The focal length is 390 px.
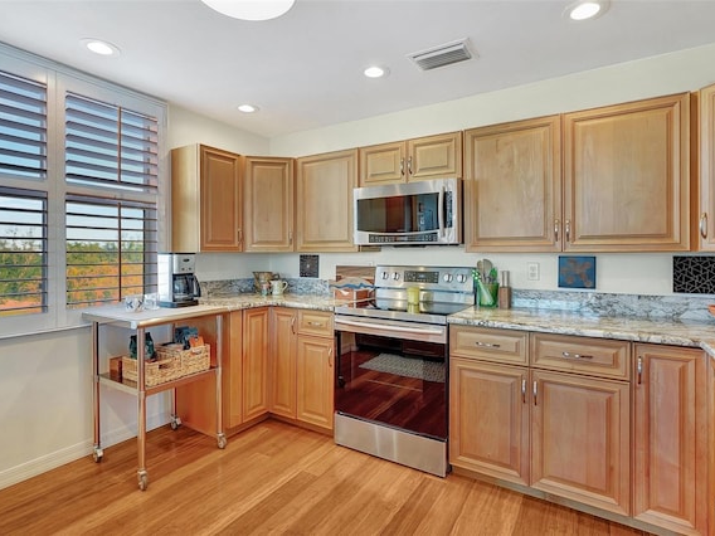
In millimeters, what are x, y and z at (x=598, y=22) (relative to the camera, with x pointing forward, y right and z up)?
(1920, 1175, 1200)

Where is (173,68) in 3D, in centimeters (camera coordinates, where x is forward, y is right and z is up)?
(240, -112, 121)

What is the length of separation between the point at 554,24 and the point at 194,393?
3.21 meters

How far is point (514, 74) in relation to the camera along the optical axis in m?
2.49

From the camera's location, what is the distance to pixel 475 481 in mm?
2304

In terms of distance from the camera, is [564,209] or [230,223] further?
[230,223]

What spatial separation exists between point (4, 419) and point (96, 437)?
0.49 meters

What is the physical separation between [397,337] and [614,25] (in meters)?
2.00

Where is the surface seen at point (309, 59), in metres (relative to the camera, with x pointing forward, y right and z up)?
(2.30, -0.28, 1.21)

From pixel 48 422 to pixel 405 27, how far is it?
3029mm

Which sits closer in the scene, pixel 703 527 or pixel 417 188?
pixel 703 527

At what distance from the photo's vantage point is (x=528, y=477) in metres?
2.12

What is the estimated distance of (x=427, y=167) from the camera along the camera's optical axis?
109 inches

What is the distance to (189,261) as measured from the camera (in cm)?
284

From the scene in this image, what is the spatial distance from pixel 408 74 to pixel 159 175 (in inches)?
76.2

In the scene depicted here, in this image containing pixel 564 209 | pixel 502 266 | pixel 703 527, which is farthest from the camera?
pixel 502 266

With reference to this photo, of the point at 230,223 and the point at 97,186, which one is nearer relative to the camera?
the point at 97,186

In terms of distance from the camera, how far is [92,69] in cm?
245

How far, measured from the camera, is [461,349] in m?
2.29

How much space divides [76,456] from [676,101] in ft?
13.1

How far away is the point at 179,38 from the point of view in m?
2.06

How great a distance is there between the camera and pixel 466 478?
2.33 metres

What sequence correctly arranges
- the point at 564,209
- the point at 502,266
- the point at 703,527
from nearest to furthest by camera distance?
1. the point at 703,527
2. the point at 564,209
3. the point at 502,266
